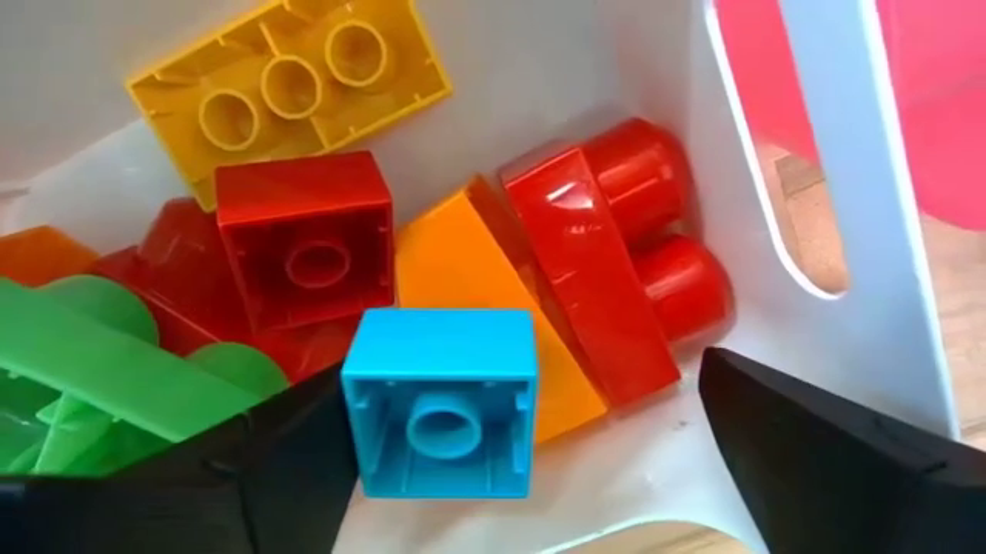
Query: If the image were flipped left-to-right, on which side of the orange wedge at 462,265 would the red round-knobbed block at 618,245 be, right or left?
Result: Left
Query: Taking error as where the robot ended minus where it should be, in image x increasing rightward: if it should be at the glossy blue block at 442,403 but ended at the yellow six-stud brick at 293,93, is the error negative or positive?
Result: Negative
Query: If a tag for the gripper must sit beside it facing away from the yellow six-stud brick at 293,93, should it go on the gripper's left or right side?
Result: Right
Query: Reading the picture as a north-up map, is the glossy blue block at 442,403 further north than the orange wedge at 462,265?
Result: No
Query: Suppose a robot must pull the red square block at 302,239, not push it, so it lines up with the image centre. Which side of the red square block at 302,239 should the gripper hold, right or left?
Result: Right
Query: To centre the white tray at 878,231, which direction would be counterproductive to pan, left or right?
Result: Left
